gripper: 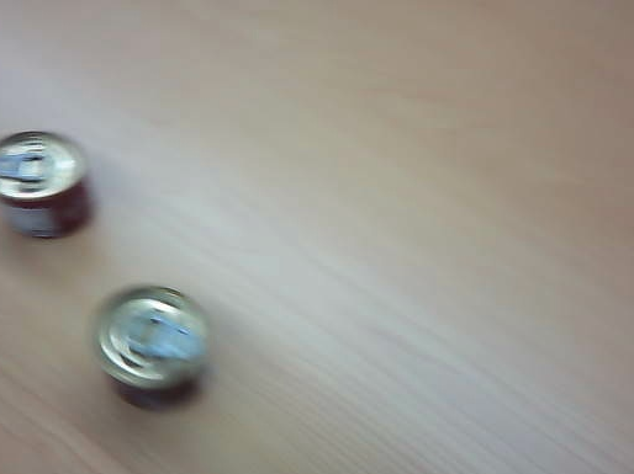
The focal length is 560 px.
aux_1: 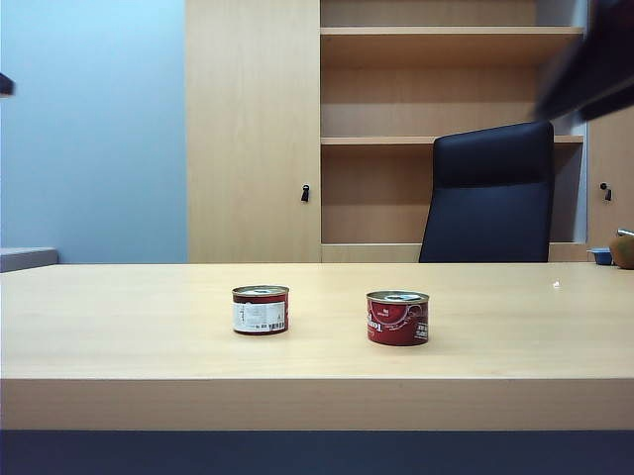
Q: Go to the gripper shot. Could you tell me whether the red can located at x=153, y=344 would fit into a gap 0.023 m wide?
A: no
